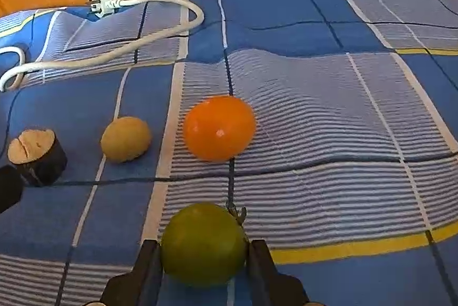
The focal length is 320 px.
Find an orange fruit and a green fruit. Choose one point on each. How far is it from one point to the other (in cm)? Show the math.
Orange fruit: at (220, 126), depth ≈ 15.9 cm
Green fruit: at (203, 242), depth ≈ 11.0 cm
Offset across the image ≈ 4.6 cm
Depth offset = 15.9 - 11.0 = 4.9 cm
Total distance = sqrt(offset across the image^2 + depth offset^2) = sqrt(4.6^2 + 4.9^2) = 6.7 cm
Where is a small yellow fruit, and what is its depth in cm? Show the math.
Location: (126, 138)
Opposite edges: (101, 148), (149, 129)
Apparent size = sqrt((149 - 101)^2 + (148 - 129)^2) = 52 px
Physical size ≈ 3.0 cm
Distance from the camera = focal length * physical size / apparent size = 320 * 3.0 / 52 = 18.5 cm
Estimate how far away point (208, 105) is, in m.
0.164
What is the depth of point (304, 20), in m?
0.257
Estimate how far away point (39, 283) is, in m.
0.138
